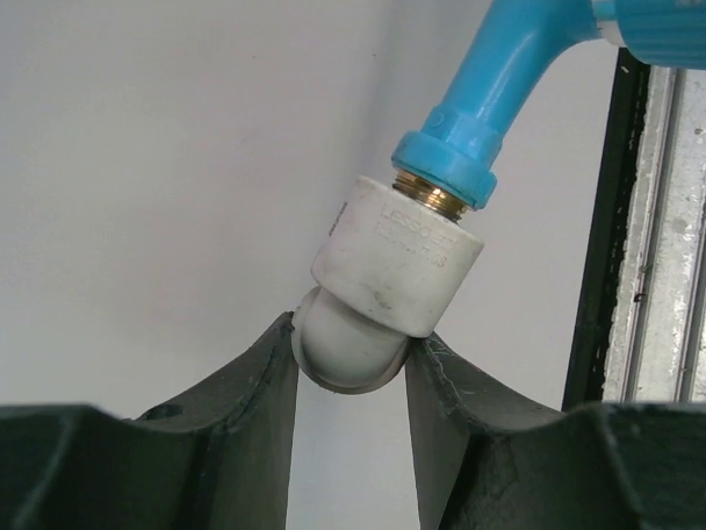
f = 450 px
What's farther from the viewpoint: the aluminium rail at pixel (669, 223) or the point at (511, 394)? The aluminium rail at pixel (669, 223).
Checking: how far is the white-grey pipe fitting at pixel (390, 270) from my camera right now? 4.0 inches.
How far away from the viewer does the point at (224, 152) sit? 16.0 inches.
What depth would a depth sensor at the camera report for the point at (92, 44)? 18.6 inches.
